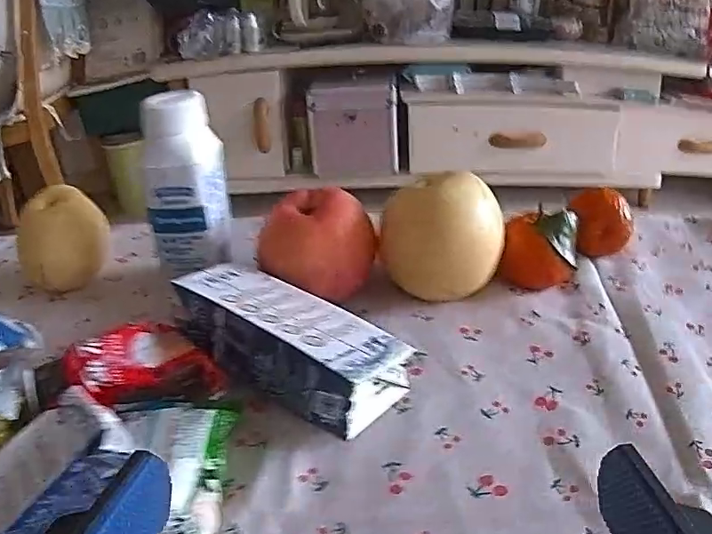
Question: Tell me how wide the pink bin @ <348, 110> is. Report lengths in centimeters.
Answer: 20.9

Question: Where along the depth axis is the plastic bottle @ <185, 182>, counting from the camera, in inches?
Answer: 12.4

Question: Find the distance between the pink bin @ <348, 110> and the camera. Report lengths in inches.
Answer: 49.4

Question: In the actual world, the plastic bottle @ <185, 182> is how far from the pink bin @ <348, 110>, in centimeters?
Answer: 101.7

